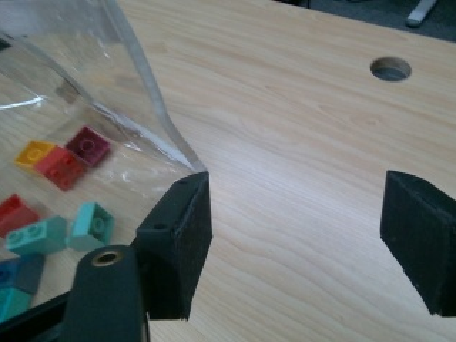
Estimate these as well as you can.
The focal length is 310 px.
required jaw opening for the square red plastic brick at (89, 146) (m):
0.04
